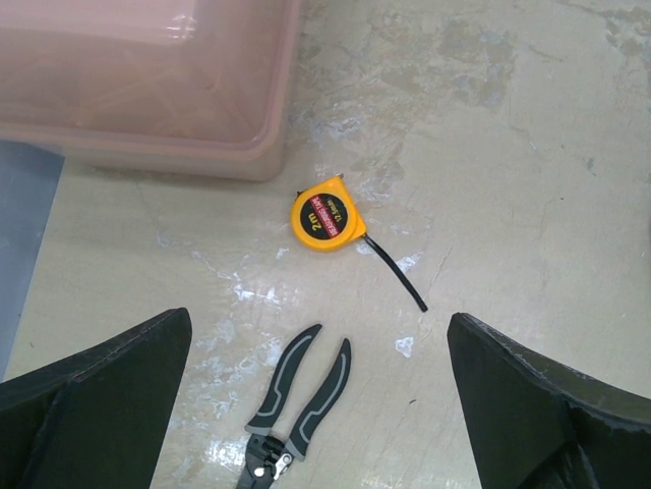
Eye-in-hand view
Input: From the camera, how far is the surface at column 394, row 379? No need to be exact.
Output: 15 inches.
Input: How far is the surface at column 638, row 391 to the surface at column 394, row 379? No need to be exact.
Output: 8 inches.
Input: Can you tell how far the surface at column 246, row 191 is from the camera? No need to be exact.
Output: 16 inches.
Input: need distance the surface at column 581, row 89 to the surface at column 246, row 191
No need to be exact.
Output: 13 inches.
